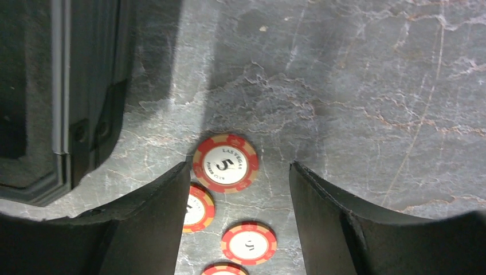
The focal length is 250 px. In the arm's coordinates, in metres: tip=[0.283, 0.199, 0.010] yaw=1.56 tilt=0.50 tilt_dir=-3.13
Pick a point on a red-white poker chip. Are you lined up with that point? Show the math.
Red-white poker chip: at (225, 160)
Where the gripper would land: (239, 165)
Offset right in the picture ≈ -0.008 m
Offset up in the picture ≈ 0.004 m
Picture right, in the arm's axes = (cos(yaw), sin(yaw)) = (cos(1.56), sin(1.56)) = (0.011, 1.000)
Picture up, in the arm's axes = (-sin(yaw), cos(yaw)) = (-1.000, 0.011)
Move = offset right · picture right + offset up · picture up = -0.008 · (0.011, 1.000) + 0.004 · (-1.000, 0.011) = (-0.004, -0.008) m
New position = tip + move = (0.283, 0.199) + (-0.004, -0.008) = (0.279, 0.191) m
Length of the move = √((-0.004)² + (-0.008)²) = 0.009 m
Lined up (within 0.02 m)? 0.009 < 0.02, so yes
